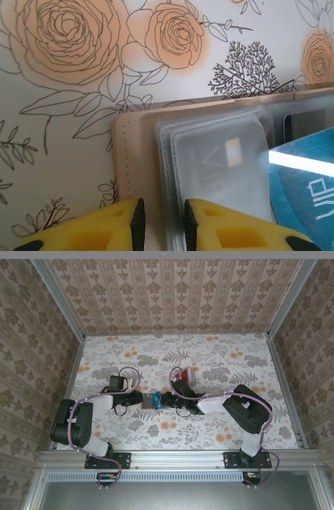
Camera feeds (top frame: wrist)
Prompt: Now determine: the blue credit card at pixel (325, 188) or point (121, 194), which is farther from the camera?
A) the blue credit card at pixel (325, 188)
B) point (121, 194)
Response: A)

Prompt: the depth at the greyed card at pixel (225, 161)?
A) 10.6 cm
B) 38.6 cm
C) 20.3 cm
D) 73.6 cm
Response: A)

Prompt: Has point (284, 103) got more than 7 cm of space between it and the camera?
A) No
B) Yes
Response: B)

